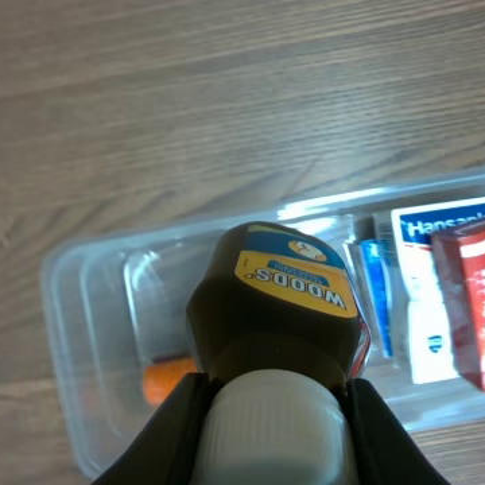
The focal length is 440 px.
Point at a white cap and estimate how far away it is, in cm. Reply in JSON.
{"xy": [276, 431], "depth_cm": 7.0}
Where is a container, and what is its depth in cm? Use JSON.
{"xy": [120, 278], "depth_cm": 32.8}
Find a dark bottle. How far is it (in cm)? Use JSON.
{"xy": [274, 311], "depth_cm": 10.4}
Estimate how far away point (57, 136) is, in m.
0.324
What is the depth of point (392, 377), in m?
0.337
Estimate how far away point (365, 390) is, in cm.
8.6
